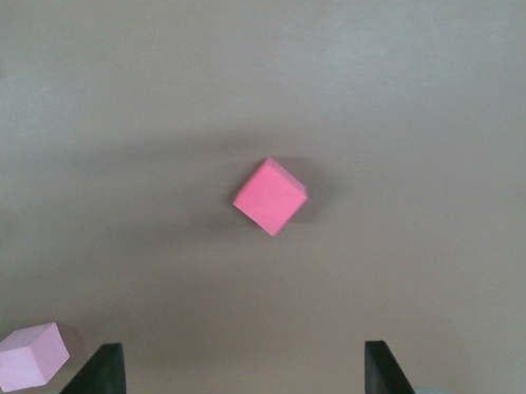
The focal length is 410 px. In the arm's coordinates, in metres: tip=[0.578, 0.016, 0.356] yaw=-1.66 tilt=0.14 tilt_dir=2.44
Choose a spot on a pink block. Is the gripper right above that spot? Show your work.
Pink block: at (271, 197)
Where the gripper would land: (282, 189)
Error right in the image ≈ -0.011 m
Error up in the image ≈ -0.008 m
Image right, in the arm's axes = (cos(yaw), sin(yaw)) = (cos(-1.66), sin(-1.66)) = (-0.089, -0.996)
Image up, in the arm's axes = (-sin(yaw), cos(yaw)) = (0.996, -0.089)
Move = error right · image right + error up · image up = -0.011 · (-0.089, -0.996) + (-0.008) · (0.996, -0.089) = (-0.007, 0.012) m
Goal = tip + move = (0.578, 0.016) + (-0.007, 0.012) = (0.571, 0.028) m
Length of the move = √((-0.007)² + 0.012²) = 0.014 m
Lined up (within 0.02 m)? 0.014 < 0.02, so yes
